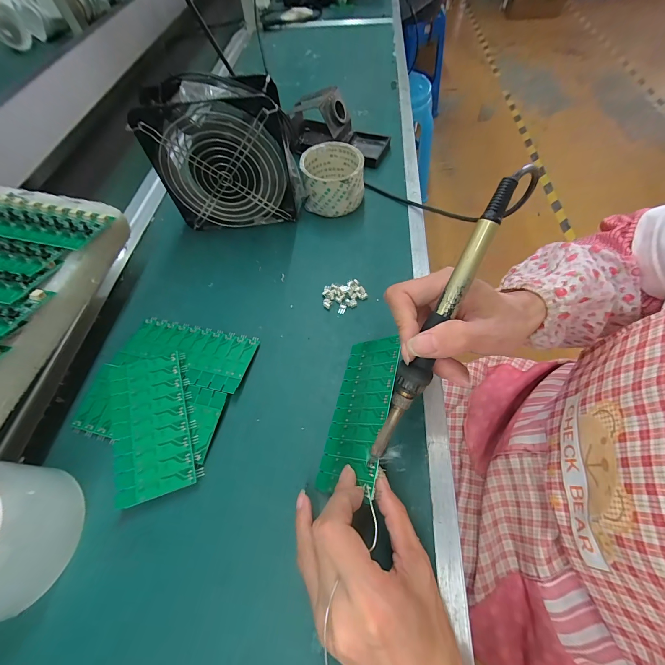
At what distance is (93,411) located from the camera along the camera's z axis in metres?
0.291

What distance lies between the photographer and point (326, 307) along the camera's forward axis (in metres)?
0.344

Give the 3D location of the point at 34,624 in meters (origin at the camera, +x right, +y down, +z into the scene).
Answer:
(-0.216, 0.213, 0.221)

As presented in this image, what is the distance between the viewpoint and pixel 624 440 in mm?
210

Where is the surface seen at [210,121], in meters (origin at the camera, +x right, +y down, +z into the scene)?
(-0.124, -0.214, 0.309)

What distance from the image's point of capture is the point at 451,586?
0.706 feet

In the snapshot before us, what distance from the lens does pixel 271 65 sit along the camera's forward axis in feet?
2.204

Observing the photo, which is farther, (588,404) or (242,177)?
(242,177)

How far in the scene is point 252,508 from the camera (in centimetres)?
24.9

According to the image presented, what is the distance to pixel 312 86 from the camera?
2.118 feet

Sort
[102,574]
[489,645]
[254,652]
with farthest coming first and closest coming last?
[489,645] > [102,574] > [254,652]

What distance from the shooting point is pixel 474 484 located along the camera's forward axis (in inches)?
15.17

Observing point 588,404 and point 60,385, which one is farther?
point 60,385

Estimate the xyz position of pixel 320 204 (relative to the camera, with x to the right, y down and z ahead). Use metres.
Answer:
(-0.016, -0.173, 0.411)

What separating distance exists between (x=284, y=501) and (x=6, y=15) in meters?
1.488

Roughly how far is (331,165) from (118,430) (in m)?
0.417

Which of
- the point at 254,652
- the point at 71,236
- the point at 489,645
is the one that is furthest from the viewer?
the point at 489,645

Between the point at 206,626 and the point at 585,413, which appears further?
the point at 585,413

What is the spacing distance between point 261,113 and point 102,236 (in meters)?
0.203

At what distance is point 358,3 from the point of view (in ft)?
2.932

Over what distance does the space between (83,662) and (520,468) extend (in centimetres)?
40.3

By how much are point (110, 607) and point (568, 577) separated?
0.393m
